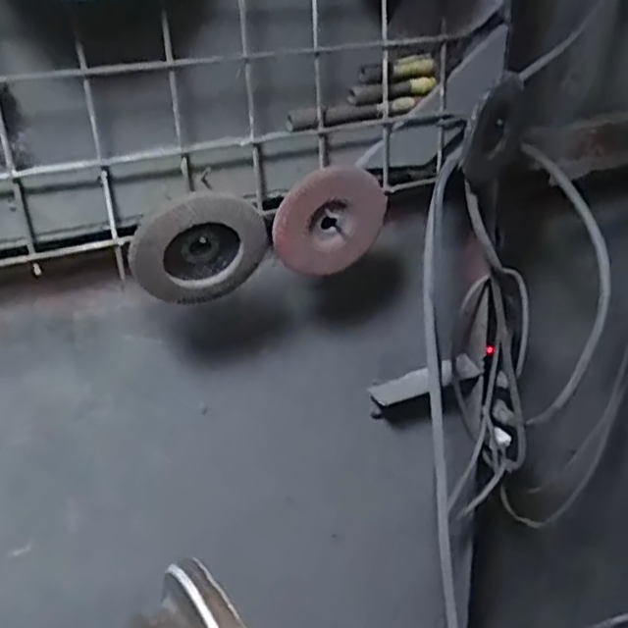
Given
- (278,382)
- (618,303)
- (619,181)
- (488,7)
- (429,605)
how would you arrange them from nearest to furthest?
(488,7), (278,382), (619,181), (429,605), (618,303)

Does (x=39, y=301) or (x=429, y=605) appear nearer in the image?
(x=39, y=301)

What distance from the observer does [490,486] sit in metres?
0.736

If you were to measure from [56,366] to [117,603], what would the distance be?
0.886 ft

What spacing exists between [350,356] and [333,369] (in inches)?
0.84

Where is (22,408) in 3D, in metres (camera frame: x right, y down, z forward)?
(-0.231, 0.075, 0.528)

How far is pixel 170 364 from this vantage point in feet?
1.882

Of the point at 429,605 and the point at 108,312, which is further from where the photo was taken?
the point at 429,605

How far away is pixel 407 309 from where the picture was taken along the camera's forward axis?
0.662 metres

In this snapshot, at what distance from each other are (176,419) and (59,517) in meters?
0.128

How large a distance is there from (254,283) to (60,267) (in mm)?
155

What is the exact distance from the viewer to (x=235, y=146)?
18.65 inches

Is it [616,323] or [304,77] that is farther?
[616,323]

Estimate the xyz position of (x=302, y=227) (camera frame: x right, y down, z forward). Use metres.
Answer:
(-0.009, -0.067, 0.516)

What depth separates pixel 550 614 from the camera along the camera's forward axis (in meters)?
1.104

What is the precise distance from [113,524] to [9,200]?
325 mm

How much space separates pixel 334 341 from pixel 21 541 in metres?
0.325

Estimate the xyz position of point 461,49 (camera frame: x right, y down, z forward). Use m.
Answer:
(0.120, -0.214, 0.540)

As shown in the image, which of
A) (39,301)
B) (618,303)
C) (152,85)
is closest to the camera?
(152,85)

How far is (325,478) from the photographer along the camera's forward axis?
701mm

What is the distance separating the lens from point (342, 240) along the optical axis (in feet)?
1.742

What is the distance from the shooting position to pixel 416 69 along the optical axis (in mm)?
517

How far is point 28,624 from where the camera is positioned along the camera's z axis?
0.600 metres
